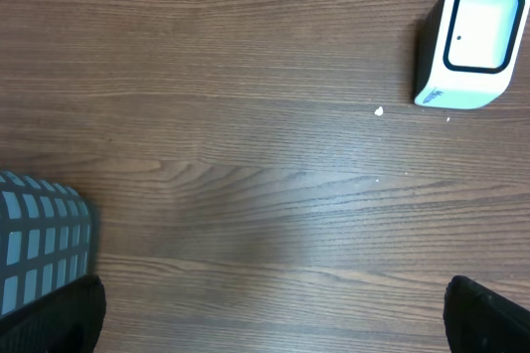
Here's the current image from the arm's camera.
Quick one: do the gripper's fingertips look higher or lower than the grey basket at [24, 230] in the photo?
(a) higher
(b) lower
(b)
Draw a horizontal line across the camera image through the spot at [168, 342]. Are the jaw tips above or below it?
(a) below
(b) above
(b)
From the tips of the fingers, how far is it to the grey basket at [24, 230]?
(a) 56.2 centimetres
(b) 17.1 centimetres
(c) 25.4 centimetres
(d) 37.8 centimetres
(c)
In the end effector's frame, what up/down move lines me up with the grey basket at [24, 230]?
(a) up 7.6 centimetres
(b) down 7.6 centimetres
(b)
